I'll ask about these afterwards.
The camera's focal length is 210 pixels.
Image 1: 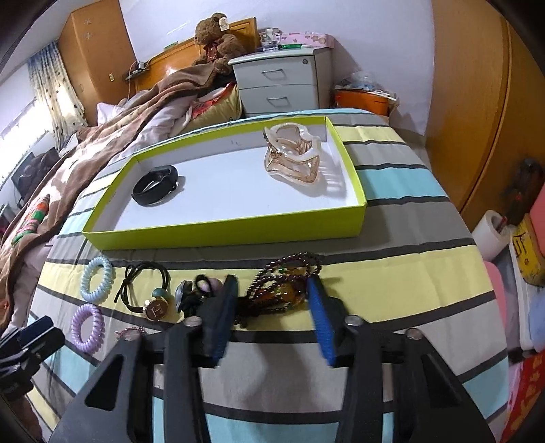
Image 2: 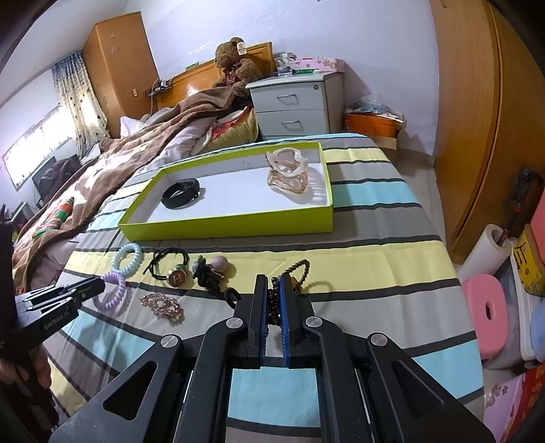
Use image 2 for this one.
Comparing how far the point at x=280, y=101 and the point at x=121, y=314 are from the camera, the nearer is the point at x=121, y=314.
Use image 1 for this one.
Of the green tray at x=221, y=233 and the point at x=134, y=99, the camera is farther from the point at x=134, y=99.
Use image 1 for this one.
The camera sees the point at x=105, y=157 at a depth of 54 cm.
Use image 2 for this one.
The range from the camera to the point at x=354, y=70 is 92 cm.
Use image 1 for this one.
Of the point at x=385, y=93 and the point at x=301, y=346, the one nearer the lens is the point at x=301, y=346.
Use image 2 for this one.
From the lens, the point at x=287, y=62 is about 95 cm away.
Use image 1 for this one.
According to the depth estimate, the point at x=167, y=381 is 4 cm from the camera.
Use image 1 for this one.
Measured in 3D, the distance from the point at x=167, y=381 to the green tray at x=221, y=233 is 11 cm.
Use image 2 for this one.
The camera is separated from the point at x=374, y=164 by 27 cm.
